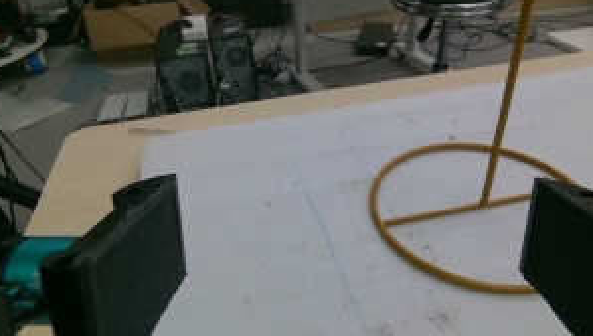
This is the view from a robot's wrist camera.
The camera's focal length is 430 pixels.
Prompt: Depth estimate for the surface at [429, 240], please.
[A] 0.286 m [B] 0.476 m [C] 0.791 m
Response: A

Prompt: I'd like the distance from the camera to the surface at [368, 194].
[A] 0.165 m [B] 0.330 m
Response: B

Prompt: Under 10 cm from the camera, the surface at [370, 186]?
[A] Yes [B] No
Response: B

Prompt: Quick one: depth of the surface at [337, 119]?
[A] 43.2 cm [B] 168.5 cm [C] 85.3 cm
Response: A

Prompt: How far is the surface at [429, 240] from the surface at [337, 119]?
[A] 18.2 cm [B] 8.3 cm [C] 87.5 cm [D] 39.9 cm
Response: A

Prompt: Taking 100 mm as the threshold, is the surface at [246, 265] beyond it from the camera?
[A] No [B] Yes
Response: B

